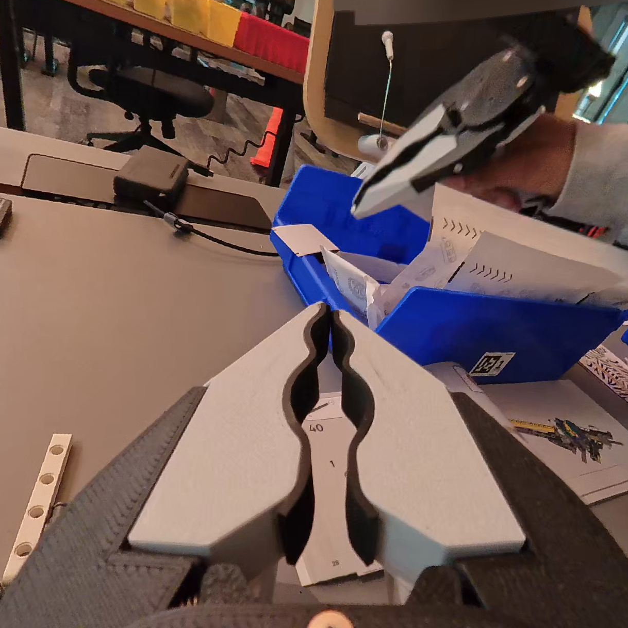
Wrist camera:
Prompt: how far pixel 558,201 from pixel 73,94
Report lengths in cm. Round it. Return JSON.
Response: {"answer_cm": 376}

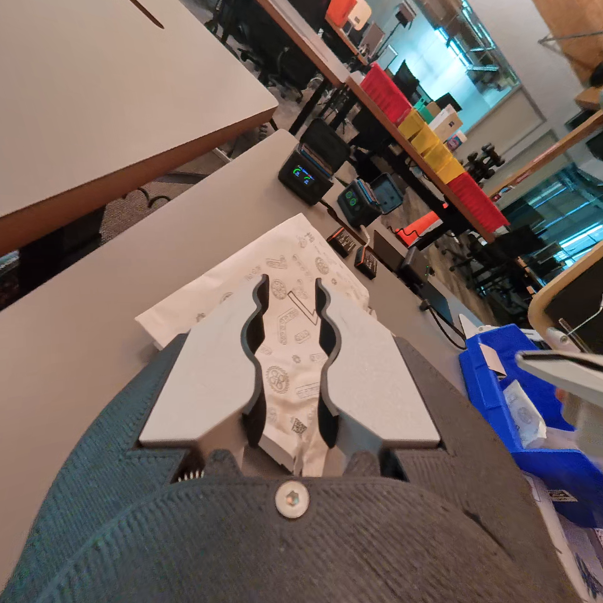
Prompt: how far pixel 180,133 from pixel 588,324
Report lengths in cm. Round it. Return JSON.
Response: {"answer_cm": 65}

